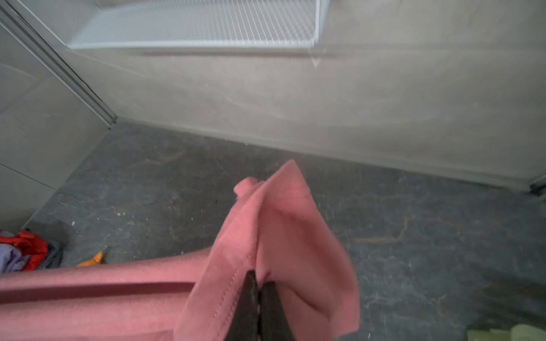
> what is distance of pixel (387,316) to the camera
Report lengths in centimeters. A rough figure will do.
I'd estimate 30cm.
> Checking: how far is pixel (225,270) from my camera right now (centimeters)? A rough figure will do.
I'd say 9cm.
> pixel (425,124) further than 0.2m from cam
Yes
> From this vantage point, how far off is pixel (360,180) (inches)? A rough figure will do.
It's roughly 17in from the lens.
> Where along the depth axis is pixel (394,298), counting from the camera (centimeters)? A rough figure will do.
I'd estimate 31cm.
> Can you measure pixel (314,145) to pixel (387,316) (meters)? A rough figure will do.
Around 0.34m.
